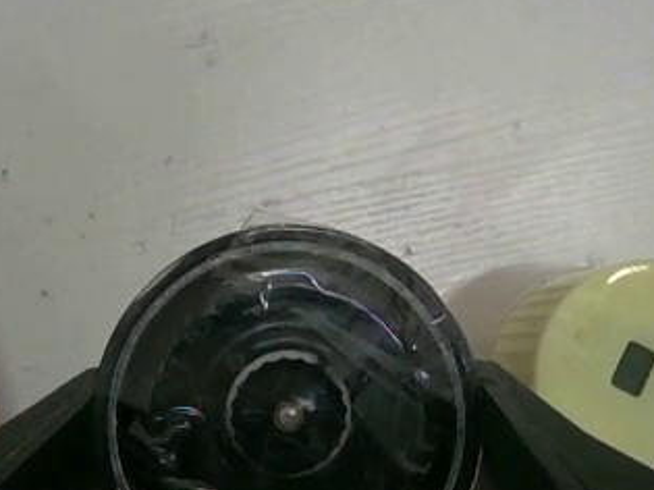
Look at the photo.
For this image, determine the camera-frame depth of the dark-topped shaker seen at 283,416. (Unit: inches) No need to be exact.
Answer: The depth is 5 in.
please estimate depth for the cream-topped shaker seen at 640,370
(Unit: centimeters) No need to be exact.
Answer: Estimated at 16 cm.
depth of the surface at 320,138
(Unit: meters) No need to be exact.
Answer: I'd estimate 0.27 m.
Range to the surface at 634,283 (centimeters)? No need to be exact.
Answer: 16 cm, roughly.
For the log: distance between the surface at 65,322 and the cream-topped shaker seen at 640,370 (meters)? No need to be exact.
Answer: roughly 0.18 m
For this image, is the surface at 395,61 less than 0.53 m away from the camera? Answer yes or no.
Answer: yes
